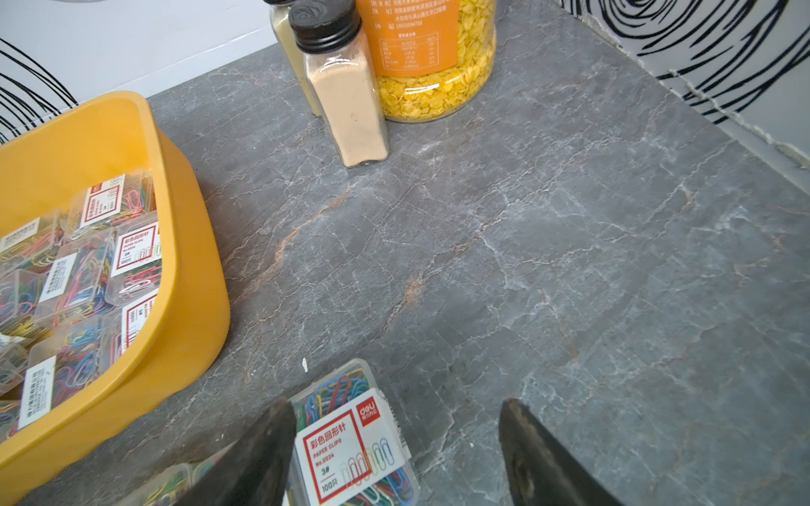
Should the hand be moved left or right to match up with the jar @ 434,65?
right
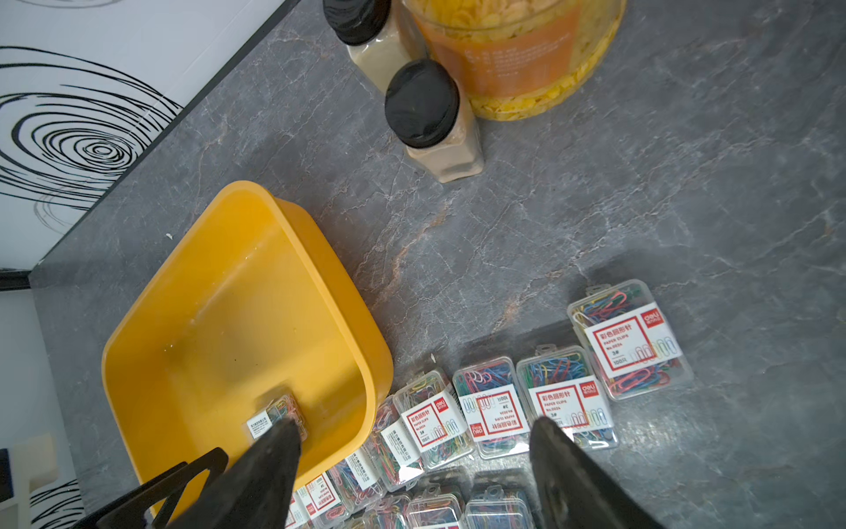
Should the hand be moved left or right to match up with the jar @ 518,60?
right
